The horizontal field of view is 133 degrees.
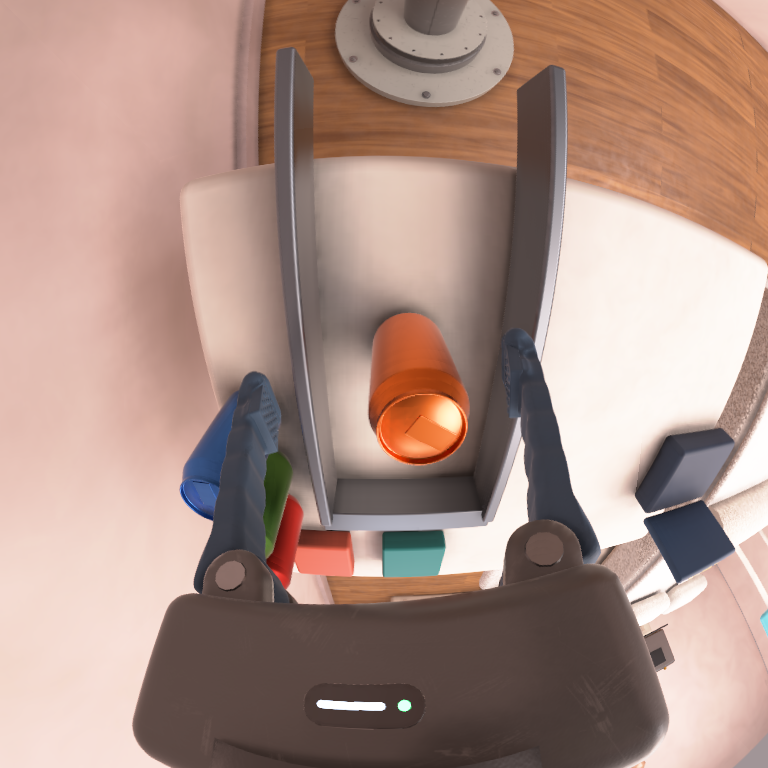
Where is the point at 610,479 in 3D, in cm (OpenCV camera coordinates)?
(30.8, 13.0, 36.4)

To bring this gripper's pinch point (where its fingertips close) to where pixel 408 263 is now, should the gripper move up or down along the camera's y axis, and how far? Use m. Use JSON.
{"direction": "up", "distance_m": 0.085}

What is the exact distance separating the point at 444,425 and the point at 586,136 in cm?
121.1

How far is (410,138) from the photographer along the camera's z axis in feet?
2.603

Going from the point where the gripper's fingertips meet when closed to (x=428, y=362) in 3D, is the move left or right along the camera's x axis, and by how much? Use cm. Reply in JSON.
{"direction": "right", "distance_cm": 2.3}

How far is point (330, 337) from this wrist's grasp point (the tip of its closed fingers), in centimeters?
10.5

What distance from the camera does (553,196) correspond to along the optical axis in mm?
156

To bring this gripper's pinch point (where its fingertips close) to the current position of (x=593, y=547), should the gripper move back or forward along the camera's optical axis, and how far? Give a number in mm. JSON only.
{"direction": "back", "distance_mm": 116}

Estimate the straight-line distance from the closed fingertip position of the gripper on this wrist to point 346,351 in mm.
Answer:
104

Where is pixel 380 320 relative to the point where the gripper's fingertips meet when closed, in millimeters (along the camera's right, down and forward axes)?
(-3, -45, 83)

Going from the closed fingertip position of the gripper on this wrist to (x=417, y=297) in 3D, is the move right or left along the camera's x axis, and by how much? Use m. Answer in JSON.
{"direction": "right", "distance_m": 0.025}

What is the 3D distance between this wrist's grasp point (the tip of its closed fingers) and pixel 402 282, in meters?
0.100

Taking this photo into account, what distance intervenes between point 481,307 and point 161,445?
1.957 feet

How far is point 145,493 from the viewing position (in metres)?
0.458

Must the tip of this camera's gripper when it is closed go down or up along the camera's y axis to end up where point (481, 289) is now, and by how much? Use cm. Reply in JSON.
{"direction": "up", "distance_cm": 6.9}

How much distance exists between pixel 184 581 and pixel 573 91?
1746 mm

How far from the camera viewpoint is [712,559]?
251 mm

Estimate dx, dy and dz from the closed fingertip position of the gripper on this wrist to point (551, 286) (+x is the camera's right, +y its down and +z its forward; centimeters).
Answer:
(10.5, -5.6, 0.8)

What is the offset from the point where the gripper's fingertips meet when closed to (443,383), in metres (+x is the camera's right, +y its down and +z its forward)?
(0.029, 0.005, -0.016)

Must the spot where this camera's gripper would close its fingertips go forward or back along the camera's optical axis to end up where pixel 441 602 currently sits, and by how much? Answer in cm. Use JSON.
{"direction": "back", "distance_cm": 12.7}
